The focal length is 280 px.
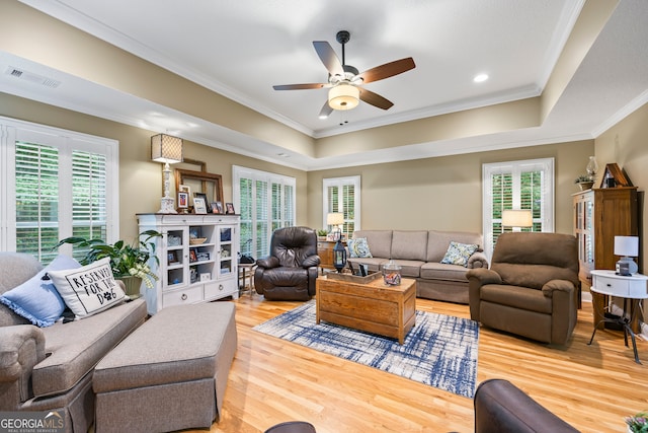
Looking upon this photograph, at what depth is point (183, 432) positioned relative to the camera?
1.69 meters

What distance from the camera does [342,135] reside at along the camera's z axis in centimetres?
556

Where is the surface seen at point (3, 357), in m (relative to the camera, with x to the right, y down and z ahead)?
(-1.55, 0.68, 1.34)

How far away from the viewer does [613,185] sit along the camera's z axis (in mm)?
3174

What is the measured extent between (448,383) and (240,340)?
1.99 metres

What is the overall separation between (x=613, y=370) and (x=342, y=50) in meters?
3.77

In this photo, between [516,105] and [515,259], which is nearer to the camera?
[515,259]

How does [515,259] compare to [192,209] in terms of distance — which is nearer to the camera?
[515,259]

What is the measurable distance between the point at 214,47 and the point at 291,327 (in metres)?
3.22

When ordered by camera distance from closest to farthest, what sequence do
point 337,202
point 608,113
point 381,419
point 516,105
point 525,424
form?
point 525,424 → point 381,419 → point 608,113 → point 516,105 → point 337,202

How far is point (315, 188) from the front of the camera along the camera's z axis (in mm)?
6816

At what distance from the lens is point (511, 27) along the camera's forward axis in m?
2.67

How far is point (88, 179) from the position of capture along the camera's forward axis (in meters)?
3.20

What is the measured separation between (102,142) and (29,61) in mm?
1128

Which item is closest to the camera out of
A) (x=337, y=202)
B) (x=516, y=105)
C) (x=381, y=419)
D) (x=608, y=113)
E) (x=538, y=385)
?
(x=381, y=419)

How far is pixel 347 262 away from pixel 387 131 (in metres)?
2.70

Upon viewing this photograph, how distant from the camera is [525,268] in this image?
3193mm

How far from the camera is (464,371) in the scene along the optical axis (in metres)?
2.29

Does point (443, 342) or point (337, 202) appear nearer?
point (443, 342)

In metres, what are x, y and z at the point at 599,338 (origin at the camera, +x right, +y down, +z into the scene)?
(2.88, 1.27, 2.88)

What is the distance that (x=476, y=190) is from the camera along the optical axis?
16.4ft

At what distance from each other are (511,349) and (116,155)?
4.89 m

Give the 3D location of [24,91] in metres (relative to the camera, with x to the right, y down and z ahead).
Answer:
(-2.96, -1.23, 2.73)
